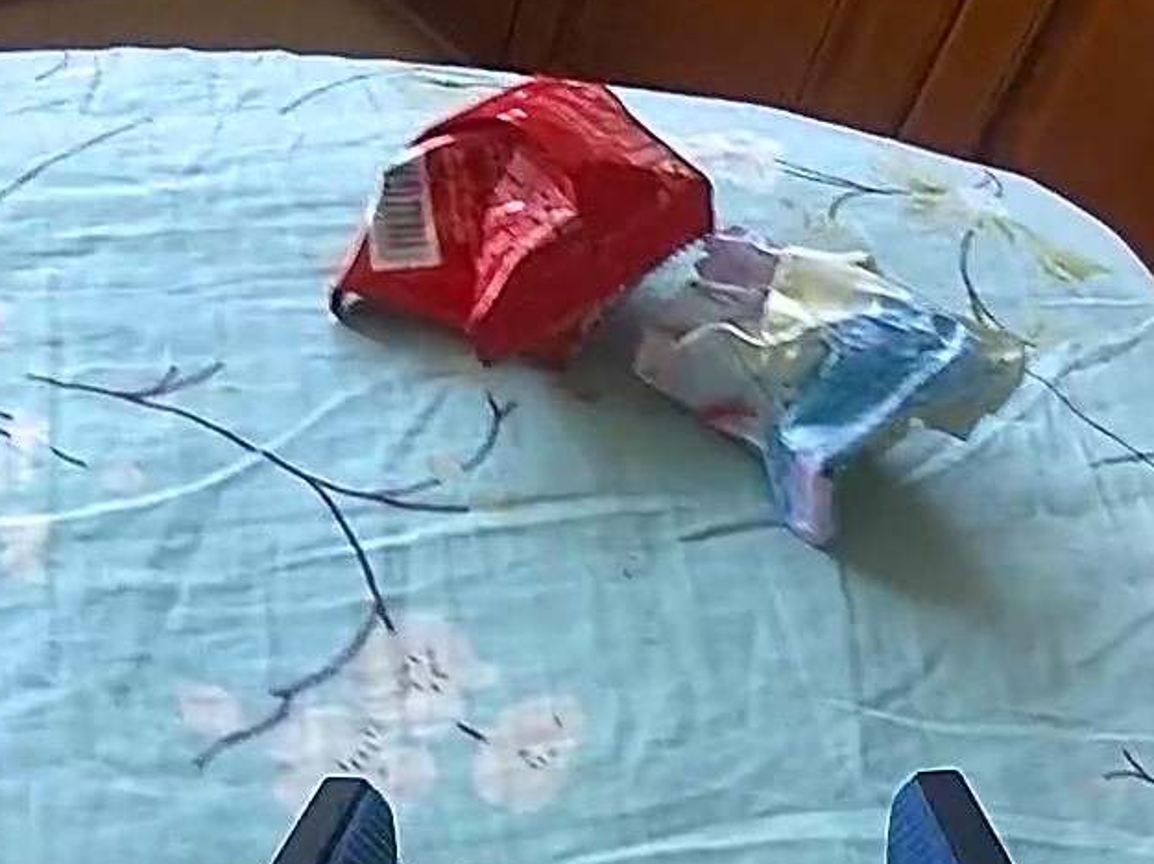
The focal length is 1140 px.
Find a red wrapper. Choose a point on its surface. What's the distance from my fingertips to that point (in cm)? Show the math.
Where the fingertips would meet: at (627, 804), depth ≈ 13.1 cm
Red wrapper: at (525, 207), depth ≈ 23.7 cm
Forward = object depth - fingertip depth = 23.7 - 13.1 = 10.6 cm
Right of the fingertips ≈ -2.2 cm
Down from the fingertips ≈ -9.9 cm
Total distance = √(forward² + right² + down²) = √(10.6² + (-2.2)² + (-9.9)²) = 14.7 cm
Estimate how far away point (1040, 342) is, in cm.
32.6
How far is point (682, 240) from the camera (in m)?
0.250
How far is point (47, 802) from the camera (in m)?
0.160
